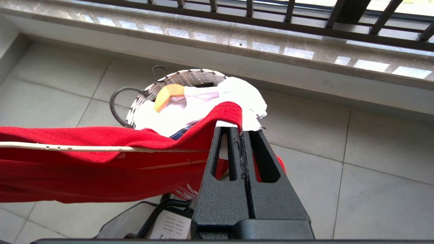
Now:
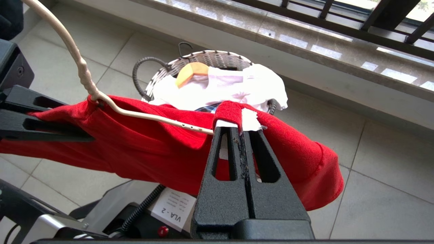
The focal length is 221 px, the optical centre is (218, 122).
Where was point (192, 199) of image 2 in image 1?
[187, 220]
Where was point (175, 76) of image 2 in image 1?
[153, 100]
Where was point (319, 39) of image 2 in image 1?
[289, 42]
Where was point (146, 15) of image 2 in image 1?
[120, 43]
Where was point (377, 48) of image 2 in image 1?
[346, 42]
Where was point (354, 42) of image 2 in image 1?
[323, 40]
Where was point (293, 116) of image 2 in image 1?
[279, 118]
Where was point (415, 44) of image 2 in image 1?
[379, 34]
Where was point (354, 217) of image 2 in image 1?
[354, 210]
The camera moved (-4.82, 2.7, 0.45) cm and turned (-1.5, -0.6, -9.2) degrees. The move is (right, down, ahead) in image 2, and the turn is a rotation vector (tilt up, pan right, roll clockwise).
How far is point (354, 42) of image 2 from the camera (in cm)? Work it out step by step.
In image 1: (323, 40)
Lens distortion: small
Corrected for the turn = (323, 40) rotated by (1.5, 0.6, 9.2) degrees = (339, 51)
Shift in x = 339 − 354 = -15 px
Pixels from centre = 339 − 218 = 121 px
Depth = (focal length × move right − pixels from centre × move ahead) ÷ shift = (221 × (-4.82) − 121 × 0.45) ÷ (-15) = (-1065.22 − 54.45) ÷ (-15) = -1119.67 ÷ (-15) = 74.6 cm
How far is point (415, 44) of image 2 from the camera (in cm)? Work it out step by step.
In image 1: (379, 34)
Lens distortion: small
Corrected for the turn = (379, 34) rotated by (1.5, 0.6, 9.2) degrees = (397, 54)
Shift in x = 397 − 415 = -18 px
Pixels from centre = 397 − 218 = 179 px
Depth = (focal length × move right − pixels from centre × move ahead) ÷ shift = (221 × (-4.82) − 179 × 0.45) ÷ (-18) = (-1065.22 − 80.55) ÷ (-18) = -1145.77 ÷ (-18) = 63.7 cm
